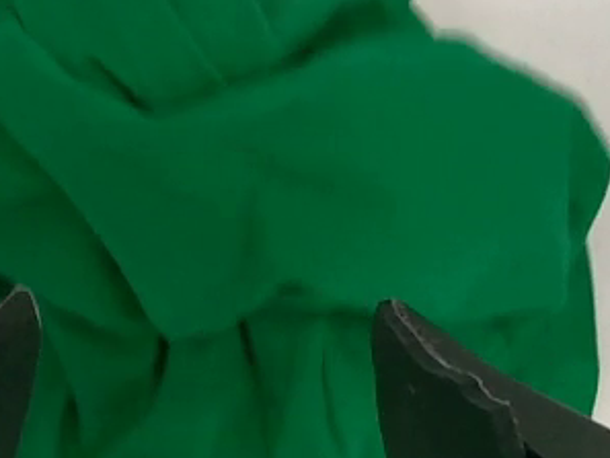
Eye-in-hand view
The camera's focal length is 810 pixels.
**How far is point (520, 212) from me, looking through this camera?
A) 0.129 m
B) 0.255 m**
B)

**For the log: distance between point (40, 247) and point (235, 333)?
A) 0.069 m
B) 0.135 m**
A)

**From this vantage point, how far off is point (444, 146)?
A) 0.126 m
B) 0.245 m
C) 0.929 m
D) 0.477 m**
B)

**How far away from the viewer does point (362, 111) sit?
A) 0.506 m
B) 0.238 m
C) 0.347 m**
B)

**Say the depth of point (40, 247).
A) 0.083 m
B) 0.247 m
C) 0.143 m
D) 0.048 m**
B)

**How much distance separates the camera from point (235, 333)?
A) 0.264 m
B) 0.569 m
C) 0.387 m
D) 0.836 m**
A)

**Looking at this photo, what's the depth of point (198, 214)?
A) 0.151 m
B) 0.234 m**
B)

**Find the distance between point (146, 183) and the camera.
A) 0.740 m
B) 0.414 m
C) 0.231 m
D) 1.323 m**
C)

